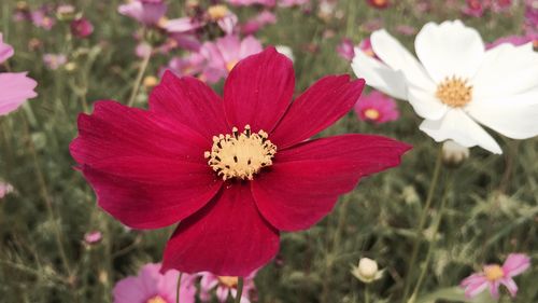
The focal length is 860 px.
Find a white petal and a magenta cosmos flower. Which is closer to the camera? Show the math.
White petal: pixel (459, 131), depth ~ 24.0 cm
Magenta cosmos flower: pixel (228, 161), depth ~ 21.3 cm
Compare the depths: 21.3 < 24.0
Closer: magenta cosmos flower
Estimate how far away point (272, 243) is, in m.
0.183
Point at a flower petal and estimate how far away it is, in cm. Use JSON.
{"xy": [320, 177], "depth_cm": 19.9}
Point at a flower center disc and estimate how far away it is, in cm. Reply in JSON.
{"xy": [240, 153], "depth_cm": 21.6}
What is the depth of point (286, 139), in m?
0.222
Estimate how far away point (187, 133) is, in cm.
22.0
